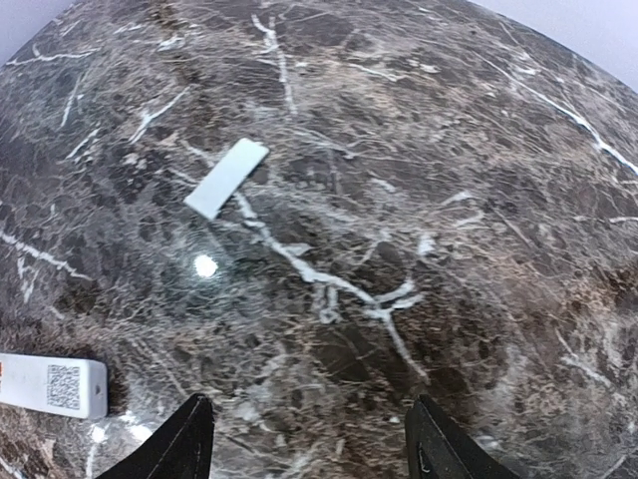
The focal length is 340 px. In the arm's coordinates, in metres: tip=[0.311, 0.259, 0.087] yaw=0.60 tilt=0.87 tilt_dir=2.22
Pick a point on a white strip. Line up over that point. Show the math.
White strip: pixel (231, 172)
Going straight down, the gripper lands at: (320, 402)
Offset right in the picture ≈ -0.057 m
Offset up in the picture ≈ 0.140 m
Picture right, in the arm's axes = (cos(yaw), sin(yaw)) = (cos(0.60), sin(0.60)) = (0.825, 0.565)
Picture up, in the arm's axes = (-sin(yaw), cos(yaw)) = (-0.565, 0.825)
Move = offset right × picture right + offset up × picture up = -0.057 × (0.825, 0.565) + 0.140 × (-0.565, 0.825) = (-0.126, 0.083) m
Target = tip + move = (0.311, 0.259) + (-0.126, 0.083) = (0.185, 0.342) m
Distance to move = √((-0.126)² + 0.083²) = 0.151 m
Lined up before the move (within 0.02 m)? 0.151 ≥ 0.02, so no
